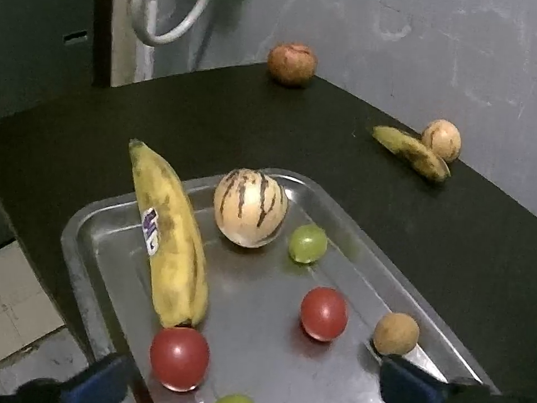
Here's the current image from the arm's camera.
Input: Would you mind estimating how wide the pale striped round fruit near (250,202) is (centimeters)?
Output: 5cm
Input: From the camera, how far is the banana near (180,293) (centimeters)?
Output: 22cm
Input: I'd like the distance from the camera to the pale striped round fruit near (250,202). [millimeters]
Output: 259mm
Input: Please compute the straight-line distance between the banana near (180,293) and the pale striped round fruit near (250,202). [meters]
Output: 0.08m
